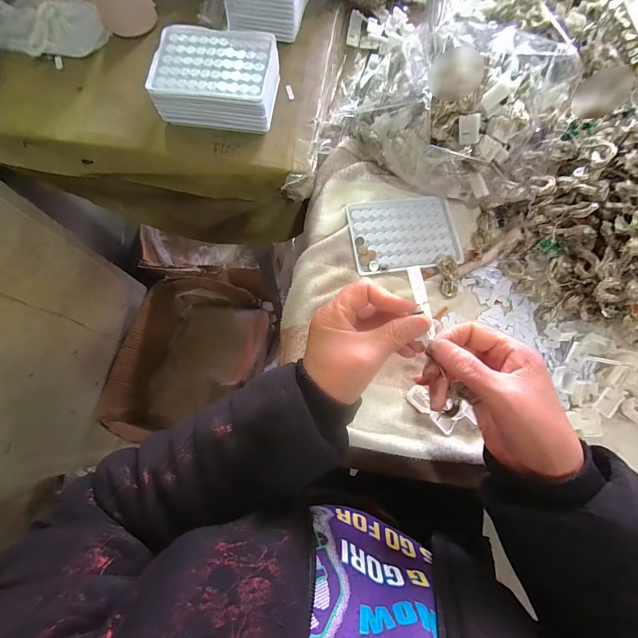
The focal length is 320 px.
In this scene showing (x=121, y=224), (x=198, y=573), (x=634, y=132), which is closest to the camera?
(x=198, y=573)

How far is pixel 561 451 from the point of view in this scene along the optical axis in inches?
7.92

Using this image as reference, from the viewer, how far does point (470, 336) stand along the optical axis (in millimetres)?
243

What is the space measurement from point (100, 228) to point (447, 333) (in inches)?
41.69

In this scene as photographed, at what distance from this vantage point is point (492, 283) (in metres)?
0.377

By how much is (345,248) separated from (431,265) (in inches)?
4.08

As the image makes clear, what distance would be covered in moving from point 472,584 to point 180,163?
49.6 cm

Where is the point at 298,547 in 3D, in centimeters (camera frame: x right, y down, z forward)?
(-1.3, 14.8, 21.0)

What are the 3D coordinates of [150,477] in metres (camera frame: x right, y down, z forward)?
(-0.124, 0.116, 0.237)

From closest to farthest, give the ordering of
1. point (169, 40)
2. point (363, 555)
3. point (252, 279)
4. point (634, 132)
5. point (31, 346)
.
point (363, 555) → point (634, 132) → point (169, 40) → point (31, 346) → point (252, 279)

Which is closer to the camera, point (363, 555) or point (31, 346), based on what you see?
point (363, 555)

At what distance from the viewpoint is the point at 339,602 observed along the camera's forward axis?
205mm

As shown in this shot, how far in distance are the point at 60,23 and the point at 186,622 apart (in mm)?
646

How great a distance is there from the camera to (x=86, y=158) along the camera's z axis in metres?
0.395

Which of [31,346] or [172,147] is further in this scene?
[31,346]

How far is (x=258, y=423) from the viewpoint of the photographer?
0.739 ft

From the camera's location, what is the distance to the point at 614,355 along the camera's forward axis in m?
0.347

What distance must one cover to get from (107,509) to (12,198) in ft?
1.701

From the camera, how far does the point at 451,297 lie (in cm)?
37.3

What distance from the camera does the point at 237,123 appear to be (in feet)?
1.222

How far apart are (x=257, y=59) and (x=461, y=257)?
1.066 feet

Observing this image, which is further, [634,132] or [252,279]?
[252,279]

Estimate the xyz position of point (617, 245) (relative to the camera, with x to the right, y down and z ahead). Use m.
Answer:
(0.308, -0.076, 0.334)
